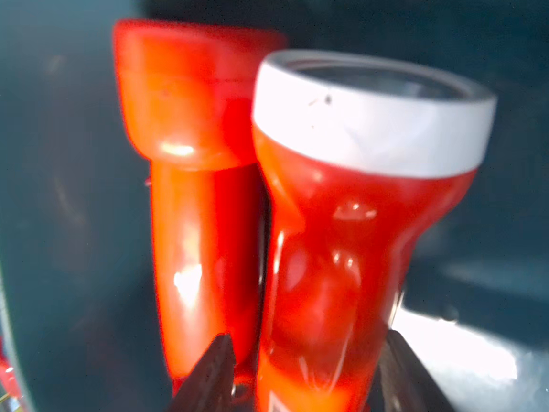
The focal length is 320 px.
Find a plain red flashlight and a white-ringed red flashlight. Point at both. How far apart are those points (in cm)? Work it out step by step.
Plain red flashlight: pixel (197, 151), depth ≈ 7.3 cm
White-ringed red flashlight: pixel (334, 250), depth ≈ 6.7 cm
Gap in the image plane ≈ 3.7 cm
Depth gap = 7.3 − 6.7 = 0.6 cm
Straight-line distance = √(gap in the image plane² + depth gap²) = √(3.7² + 0.6²) = 3.7 cm
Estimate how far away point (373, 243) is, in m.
0.06
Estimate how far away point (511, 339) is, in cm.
9.0
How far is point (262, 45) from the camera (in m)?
0.07
